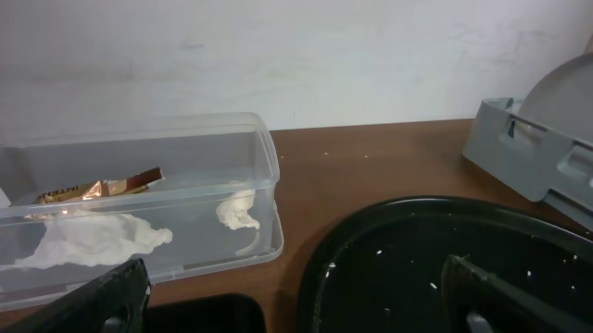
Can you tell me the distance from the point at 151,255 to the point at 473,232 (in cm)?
36.8

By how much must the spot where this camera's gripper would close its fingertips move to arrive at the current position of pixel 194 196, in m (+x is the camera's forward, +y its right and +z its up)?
(0.158, -0.086, 0.009)

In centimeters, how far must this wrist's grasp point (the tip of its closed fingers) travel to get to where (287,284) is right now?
22.1

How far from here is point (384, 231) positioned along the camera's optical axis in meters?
0.365

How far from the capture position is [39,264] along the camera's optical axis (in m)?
0.267

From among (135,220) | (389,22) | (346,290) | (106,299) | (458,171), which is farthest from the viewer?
(389,22)

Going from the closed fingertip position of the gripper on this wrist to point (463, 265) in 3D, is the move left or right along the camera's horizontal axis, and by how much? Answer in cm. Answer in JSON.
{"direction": "right", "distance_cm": 4.8}

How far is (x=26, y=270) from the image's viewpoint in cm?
26.6

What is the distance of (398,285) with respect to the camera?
0.297m

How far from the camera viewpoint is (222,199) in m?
0.264

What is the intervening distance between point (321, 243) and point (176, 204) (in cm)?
15.5

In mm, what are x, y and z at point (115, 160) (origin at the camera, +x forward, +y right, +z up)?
(410, -249, 10)

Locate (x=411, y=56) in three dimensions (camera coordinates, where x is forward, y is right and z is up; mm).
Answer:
(623, 239, 230)

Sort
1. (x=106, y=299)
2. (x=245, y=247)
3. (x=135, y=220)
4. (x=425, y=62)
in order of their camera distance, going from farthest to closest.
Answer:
1. (x=425, y=62)
2. (x=245, y=247)
3. (x=135, y=220)
4. (x=106, y=299)

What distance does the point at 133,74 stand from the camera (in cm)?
53.5

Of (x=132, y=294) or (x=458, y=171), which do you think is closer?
(x=132, y=294)

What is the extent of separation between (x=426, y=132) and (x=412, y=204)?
1.001 feet

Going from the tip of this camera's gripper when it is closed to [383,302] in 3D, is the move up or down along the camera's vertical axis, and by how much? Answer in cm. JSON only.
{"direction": "down", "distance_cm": 9.3}

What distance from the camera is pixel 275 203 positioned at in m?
0.407

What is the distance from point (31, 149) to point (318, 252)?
1.246ft

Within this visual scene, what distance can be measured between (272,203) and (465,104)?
0.621m

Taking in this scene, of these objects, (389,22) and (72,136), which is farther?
(389,22)

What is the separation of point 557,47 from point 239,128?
761 mm

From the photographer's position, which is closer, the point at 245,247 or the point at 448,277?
the point at 448,277

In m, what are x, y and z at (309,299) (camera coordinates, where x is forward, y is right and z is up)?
(0.270, 0.011, -0.118)

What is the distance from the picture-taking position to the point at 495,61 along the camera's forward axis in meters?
0.668

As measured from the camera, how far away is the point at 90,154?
0.398 metres
